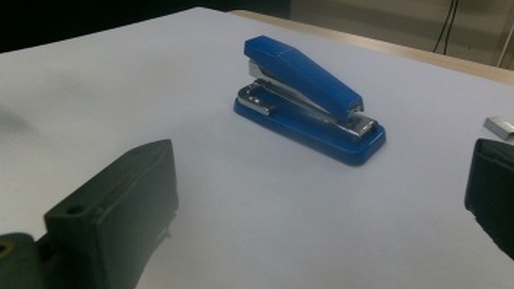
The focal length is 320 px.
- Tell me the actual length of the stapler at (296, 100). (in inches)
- 5.1 in.
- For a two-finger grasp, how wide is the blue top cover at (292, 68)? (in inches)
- That'd be about 1.0 in.
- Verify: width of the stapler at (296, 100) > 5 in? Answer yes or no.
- no
